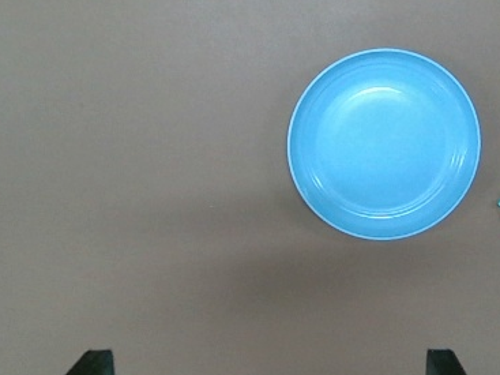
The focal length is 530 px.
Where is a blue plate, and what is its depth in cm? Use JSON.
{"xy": [383, 143], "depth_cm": 56.0}
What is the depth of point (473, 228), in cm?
57.8
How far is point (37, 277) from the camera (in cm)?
59.1
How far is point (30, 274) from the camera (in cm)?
59.0
